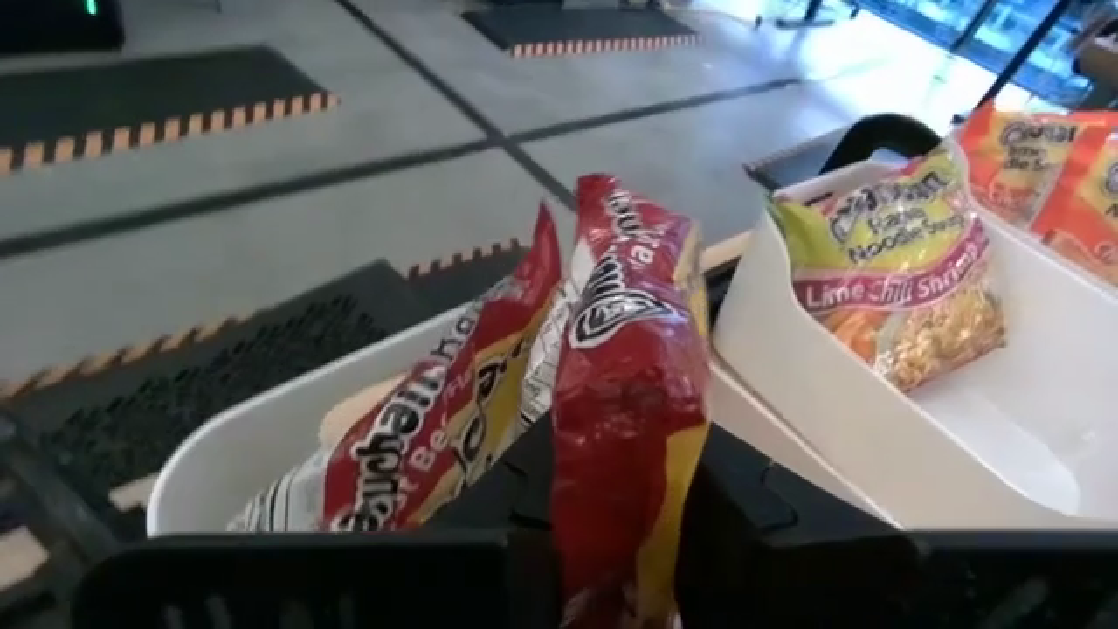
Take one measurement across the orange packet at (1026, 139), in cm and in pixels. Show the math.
Physical span: about 6.4 cm
Edge pixels: (984, 103), (1059, 168)
Apparent span = sqrt((1059 - 984)^2 + (168 - 103)^2) = 99 px
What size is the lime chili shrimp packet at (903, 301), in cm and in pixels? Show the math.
Physical span: about 9.3 cm
Edge pixels: (866, 187), (928, 378)
Apparent span = sqrt((928 - 866)^2 + (378 - 187)^2) = 201 px
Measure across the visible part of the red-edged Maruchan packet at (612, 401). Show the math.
Physical span: about 1.8 cm
Edge pixels: (552, 400), (703, 403)
Apparent span = sqrt((703 - 552)^2 + (403 - 400)^2) = 151 px
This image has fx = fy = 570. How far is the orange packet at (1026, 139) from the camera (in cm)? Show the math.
Depth = focal length * physical span / apparent span = 570 * 6.4 / 99 = 36.8 cm
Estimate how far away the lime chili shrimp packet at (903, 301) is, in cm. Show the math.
Depth = focal length * physical span / apparent span = 570 * 9.3 / 201 = 26.4 cm
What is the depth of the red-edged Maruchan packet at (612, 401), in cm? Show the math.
Depth = focal length * physical span / apparent span = 570 * 1.8 / 151 = 6.8 cm
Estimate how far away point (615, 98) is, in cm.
274.4
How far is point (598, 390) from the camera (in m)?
0.067
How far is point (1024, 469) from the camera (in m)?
0.285
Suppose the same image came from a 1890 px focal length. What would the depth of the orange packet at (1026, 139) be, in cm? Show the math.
Depth = focal length * physical span / apparent span = 1890 * 6.4 / 99 = 122.2 cm
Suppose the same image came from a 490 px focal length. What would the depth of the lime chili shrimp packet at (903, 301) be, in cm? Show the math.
Depth = focal length * physical span / apparent span = 490 * 9.3 / 201 = 22.7 cm
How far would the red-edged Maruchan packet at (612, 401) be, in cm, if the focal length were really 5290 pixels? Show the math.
Depth = focal length * physical span / apparent span = 5290 * 1.8 / 151 = 63.1 cm
